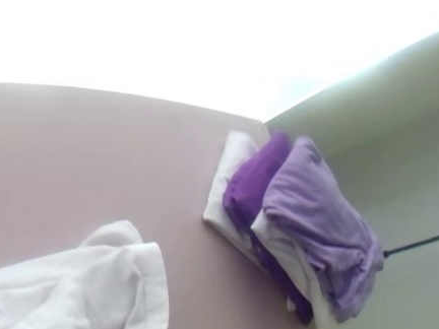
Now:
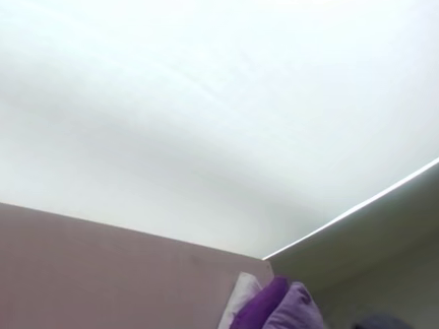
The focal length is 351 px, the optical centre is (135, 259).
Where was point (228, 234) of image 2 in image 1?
[212, 93]
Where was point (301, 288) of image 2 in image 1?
[308, 144]
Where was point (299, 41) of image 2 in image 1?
out of view
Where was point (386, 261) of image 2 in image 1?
[389, 132]
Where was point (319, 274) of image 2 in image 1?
[322, 137]
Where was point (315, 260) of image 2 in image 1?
[314, 126]
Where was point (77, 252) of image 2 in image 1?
[7, 120]
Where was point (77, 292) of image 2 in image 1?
[10, 171]
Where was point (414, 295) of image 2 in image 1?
[421, 170]
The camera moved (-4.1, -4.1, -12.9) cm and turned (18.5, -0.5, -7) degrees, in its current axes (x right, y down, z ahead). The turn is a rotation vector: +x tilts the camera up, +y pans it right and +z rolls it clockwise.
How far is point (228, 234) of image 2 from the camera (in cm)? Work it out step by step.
Same point in image 1: (212, 93)
Lens distortion: too large to triangulate
Estimated depth ≈ 98.7 cm
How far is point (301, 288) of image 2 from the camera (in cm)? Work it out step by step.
Same point in image 1: (308, 144)
Lens distortion: too large to triangulate
Estimated depth ≈ 59.5 cm
